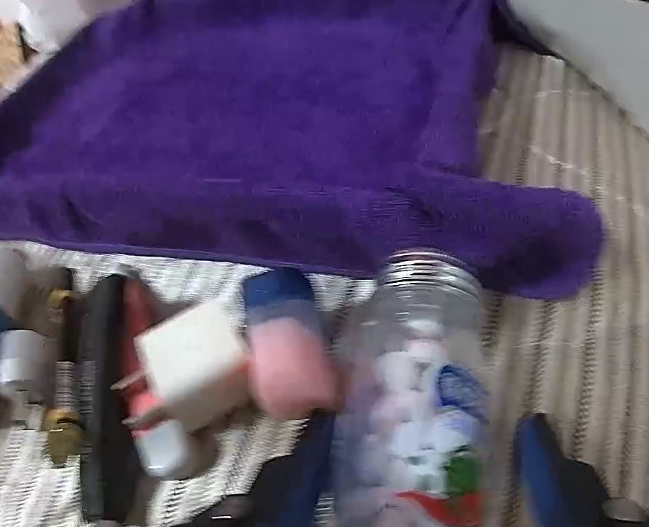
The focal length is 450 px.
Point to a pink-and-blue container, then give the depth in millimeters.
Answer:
(289, 352), 109 millimeters

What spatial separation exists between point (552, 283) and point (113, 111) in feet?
0.866

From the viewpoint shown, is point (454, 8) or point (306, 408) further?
point (454, 8)

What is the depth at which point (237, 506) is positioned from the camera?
7.7 centimetres

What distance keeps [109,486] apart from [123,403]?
0.026m

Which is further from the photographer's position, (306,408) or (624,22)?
(624,22)

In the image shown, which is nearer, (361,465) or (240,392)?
(361,465)

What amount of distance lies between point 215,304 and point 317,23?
0.717 ft

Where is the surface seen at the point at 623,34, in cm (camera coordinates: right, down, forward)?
(12.7, -11.1, 15.3)

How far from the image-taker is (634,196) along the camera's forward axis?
15.2 centimetres

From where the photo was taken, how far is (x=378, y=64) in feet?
0.726

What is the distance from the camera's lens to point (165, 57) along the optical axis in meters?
0.287

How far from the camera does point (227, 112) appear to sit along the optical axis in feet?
0.723

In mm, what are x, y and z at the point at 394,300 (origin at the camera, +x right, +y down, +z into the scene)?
(17, 9, 111)

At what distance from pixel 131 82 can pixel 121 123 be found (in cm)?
5.6

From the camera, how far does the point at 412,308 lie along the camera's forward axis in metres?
0.108

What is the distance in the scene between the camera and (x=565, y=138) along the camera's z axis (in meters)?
0.179

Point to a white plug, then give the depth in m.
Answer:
(194, 359), 0.116 m

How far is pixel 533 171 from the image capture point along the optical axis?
168 mm
